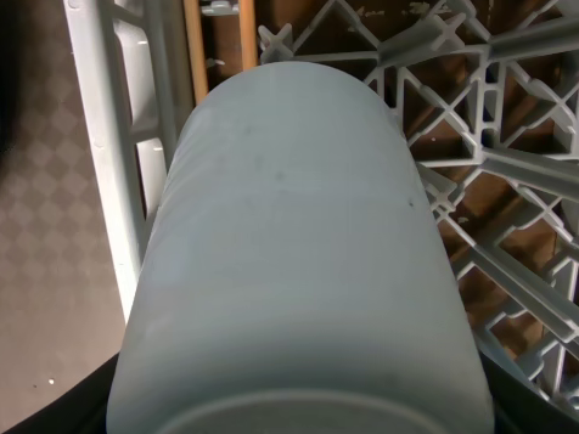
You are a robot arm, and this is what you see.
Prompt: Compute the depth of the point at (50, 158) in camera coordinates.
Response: 224 mm

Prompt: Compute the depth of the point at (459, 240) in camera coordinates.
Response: 233 mm

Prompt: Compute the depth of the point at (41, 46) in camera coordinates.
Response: 208 mm

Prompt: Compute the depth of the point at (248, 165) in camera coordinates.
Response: 75 mm

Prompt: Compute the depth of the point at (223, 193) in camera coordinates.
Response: 71 mm

